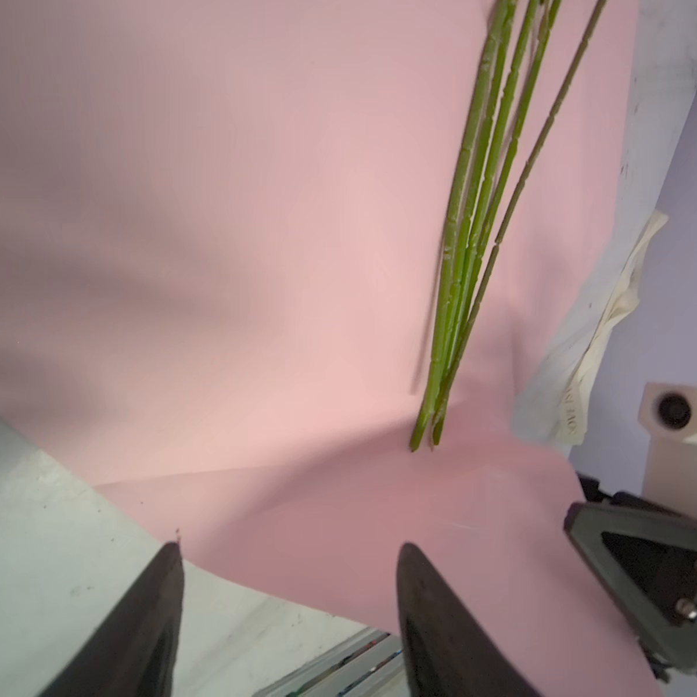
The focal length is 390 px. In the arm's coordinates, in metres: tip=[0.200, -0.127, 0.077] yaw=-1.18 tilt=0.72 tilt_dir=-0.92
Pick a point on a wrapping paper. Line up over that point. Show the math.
Wrapping paper: pixel (127, 199)
Going straight down, the gripper lands at: (172, 451)
Error right in the picture: about -0.008 m
Error up in the picture: about 0.080 m
Picture right, in the arm's axes = (cos(yaw), sin(yaw)) = (cos(-1.18), sin(-1.18)) = (0.381, -0.925)
Picture up, in the arm's axes = (-sin(yaw), cos(yaw)) = (0.925, 0.381)
Move = error right * picture right + error up * picture up = -0.008 * (0.381, -0.925) + 0.080 * (0.925, 0.381) = (0.071, 0.038) m
New position = tip + move = (0.200, -0.127) + (0.071, 0.038) = (0.271, -0.089) m
Distance to move = sqrt(0.071^2 + 0.038^2) = 0.081 m
Already lined up (within 0.02 m)? 0.081 >= 0.02, so no
